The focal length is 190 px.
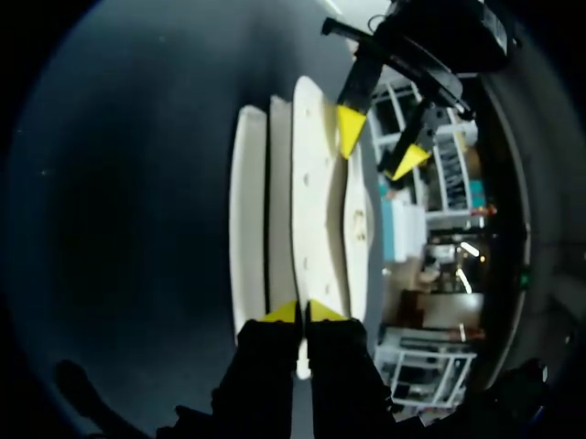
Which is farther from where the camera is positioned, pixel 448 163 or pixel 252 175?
pixel 448 163

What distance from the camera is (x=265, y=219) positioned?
149 millimetres

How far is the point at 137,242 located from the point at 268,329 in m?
0.084

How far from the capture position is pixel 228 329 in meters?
0.120

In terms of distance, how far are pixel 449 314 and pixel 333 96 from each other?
464.4 cm

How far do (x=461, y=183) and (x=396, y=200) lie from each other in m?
1.361

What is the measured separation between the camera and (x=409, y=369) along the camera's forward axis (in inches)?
89.28

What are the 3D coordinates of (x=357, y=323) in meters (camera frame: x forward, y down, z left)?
(0.078, 0.043, -0.025)

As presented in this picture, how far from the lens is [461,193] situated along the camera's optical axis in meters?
1.856

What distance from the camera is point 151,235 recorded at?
8.6 cm

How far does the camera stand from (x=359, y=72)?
0.341 feet

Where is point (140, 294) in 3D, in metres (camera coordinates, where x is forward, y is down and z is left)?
(0.076, 0.038, 0.091)

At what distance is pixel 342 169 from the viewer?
0.493ft

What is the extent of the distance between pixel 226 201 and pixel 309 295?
84mm

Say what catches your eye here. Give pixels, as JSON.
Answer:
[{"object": "bag", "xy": [312, 184]}]

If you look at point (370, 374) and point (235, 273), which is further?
point (235, 273)

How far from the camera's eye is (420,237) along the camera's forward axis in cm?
143.3

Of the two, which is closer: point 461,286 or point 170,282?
point 170,282
